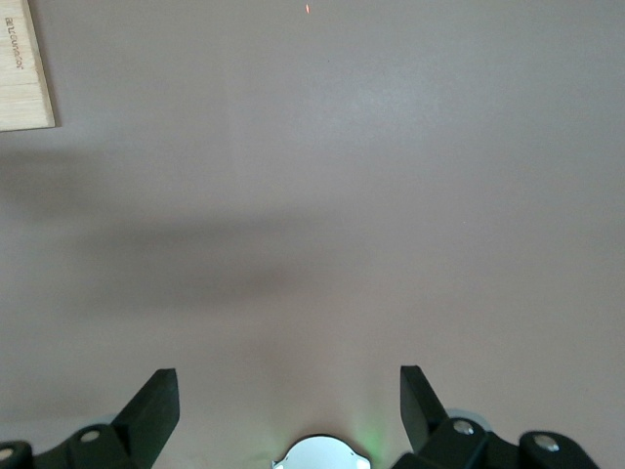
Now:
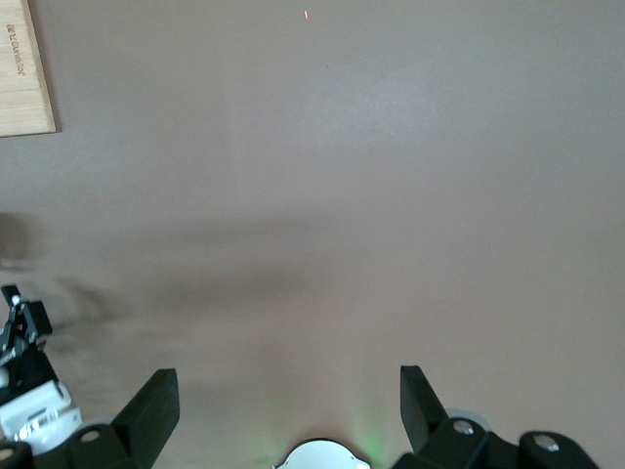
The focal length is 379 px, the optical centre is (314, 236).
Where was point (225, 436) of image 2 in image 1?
[223, 433]
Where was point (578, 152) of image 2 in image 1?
[581, 150]
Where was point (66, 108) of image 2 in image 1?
[65, 103]
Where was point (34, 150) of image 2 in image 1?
[33, 145]
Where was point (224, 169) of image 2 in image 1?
[224, 165]
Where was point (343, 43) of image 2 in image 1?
[344, 38]
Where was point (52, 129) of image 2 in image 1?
[51, 124]
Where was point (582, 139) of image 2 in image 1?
[585, 136]
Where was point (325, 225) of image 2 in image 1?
[325, 221]
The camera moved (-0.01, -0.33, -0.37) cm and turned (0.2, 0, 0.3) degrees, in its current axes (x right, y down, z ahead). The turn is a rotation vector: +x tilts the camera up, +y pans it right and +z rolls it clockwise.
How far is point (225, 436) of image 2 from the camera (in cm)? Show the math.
In image 1: (223, 433)
Lens distortion: small
With the camera's turn undone = (223, 433) rotated by (-0.2, 0, -0.3) degrees = (224, 435)
Parallax in x = 224 - 225 = -1 px, too small to triangulate
Depth by eye: about 71.7 cm
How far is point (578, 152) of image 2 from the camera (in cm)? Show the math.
In image 1: (581, 150)
Lens distortion: small
With the camera's turn undone = (581, 150) rotated by (-0.2, 0, -0.3) degrees = (580, 150)
Parallax in x = 580 - 578 = 2 px, too small to triangulate
Depth by eye: about 59.9 cm
